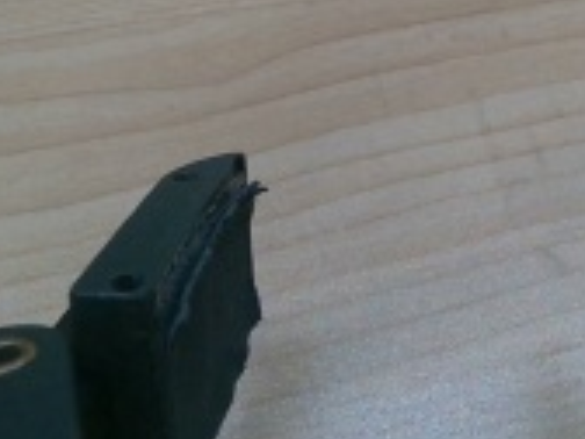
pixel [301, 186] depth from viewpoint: 15.0 cm
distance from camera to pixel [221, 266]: 8.7 cm
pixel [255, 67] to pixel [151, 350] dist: 10.4 cm
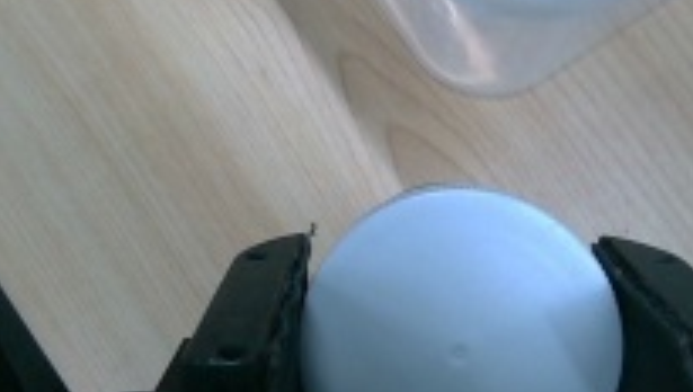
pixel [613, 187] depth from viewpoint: 22.6 cm
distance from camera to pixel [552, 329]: 8.4 cm
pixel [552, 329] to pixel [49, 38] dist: 21.5 cm
